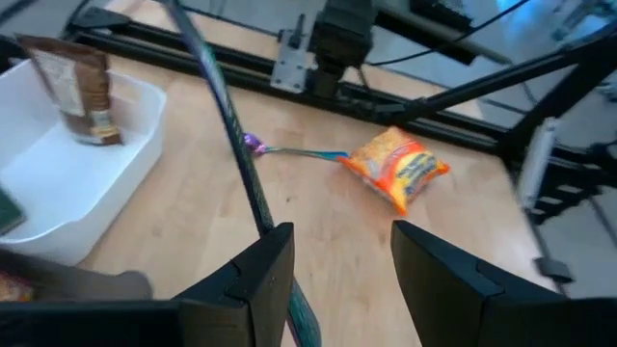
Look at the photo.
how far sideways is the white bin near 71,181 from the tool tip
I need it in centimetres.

Best guess: 26.6 cm to the left.

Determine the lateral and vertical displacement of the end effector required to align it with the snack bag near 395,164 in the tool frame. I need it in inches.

In the end effector's frame, pointing the fingers straight at the snack bag near 395,164 calls for a shift of 4.2 in to the right and 3.0 in down.

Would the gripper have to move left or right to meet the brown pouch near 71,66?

Hmm, left.

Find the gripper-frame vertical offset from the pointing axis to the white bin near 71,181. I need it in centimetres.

The TCP, moving up or down in the tool frame to center on the white bin near 71,181, needs to go 6.2 cm down.

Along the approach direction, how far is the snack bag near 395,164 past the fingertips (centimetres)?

31.8 cm in the pointing direction.

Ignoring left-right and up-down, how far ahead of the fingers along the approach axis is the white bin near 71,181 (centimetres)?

About 21.1 cm along the axis.

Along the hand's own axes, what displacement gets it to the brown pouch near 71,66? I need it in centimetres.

You'd move 23.5 cm to the left, 5.4 cm up and 21.0 cm forward.

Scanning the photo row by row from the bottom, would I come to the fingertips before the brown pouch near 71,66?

Yes.

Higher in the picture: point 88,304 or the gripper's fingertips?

The gripper's fingertips are higher in the picture.

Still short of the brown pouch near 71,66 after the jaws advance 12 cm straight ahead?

Yes

